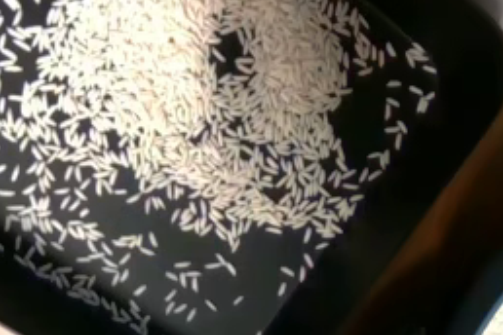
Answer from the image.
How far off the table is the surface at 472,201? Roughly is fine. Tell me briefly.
It's 0 mm up.
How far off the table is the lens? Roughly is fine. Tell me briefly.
The camera is at 266 mm.
